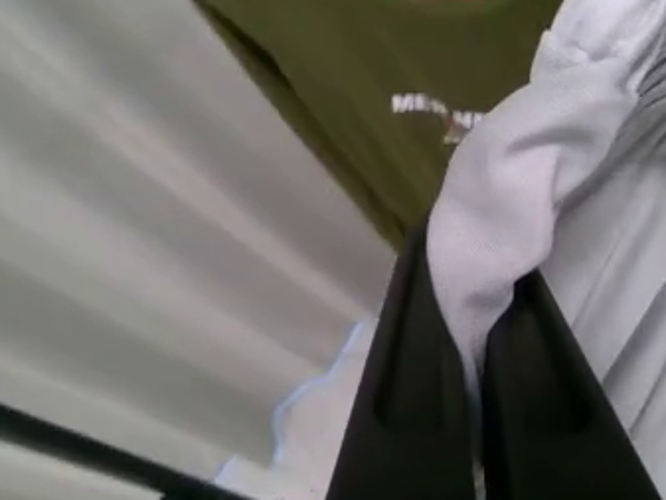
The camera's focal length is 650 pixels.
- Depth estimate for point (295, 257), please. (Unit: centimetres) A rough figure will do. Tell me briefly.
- The z-distance from the camera to point (295, 257) is 131 cm.
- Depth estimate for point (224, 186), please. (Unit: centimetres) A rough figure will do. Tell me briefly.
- The z-distance from the camera to point (224, 186) is 115 cm.
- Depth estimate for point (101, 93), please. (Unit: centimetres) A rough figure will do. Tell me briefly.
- The z-distance from the camera to point (101, 93) is 97 cm.
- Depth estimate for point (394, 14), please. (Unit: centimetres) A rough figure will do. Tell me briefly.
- The z-distance from the camera to point (394, 14) is 47 cm.
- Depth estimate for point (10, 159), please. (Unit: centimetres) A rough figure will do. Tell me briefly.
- The z-distance from the camera to point (10, 159) is 96 cm.
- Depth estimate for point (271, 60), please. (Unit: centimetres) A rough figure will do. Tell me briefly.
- The z-distance from the camera to point (271, 60) is 55 cm.
